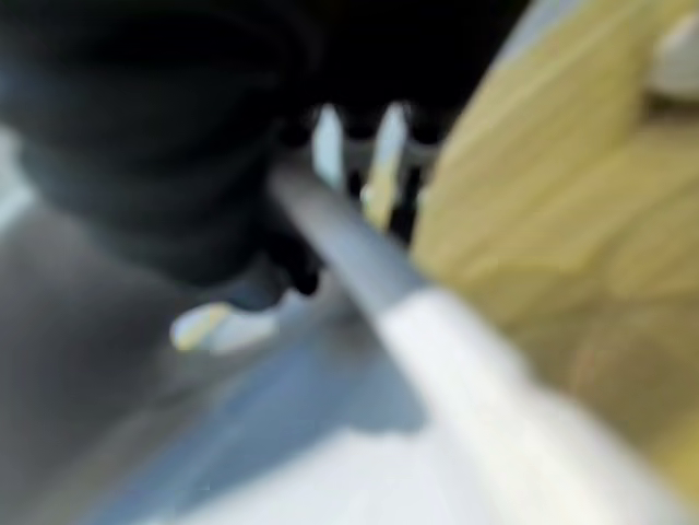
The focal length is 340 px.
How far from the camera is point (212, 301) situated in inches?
3.71

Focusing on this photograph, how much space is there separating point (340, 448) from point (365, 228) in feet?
0.363

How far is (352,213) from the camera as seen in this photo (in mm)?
65

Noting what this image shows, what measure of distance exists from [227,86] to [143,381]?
6.10 inches

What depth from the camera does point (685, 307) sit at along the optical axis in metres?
0.165

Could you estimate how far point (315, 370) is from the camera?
16.4 centimetres

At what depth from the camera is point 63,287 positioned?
129 mm

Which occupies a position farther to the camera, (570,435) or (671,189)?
(671,189)

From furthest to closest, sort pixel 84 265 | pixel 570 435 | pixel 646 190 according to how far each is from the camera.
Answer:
pixel 646 190
pixel 84 265
pixel 570 435

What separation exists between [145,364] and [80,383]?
1.00 inches

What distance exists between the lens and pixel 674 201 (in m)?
0.194

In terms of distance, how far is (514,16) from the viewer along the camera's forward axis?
0.225ft

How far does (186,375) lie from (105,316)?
0.167ft

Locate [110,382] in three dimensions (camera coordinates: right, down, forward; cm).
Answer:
(-10.0, 4.6, 15.5)

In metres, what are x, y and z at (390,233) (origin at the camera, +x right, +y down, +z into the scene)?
(0.019, -0.015, 0.115)

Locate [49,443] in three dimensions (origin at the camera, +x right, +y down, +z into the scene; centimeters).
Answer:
(-11.8, 6.8, 14.3)

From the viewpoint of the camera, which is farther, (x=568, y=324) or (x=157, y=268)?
(x=568, y=324)

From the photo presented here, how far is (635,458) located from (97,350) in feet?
0.750

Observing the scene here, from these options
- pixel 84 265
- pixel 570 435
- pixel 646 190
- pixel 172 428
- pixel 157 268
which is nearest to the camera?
pixel 570 435

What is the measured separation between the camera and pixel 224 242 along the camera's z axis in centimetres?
8.0

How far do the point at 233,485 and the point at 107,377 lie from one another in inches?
2.86

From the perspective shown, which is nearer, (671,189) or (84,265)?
(84,265)

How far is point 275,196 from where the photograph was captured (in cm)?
7.5
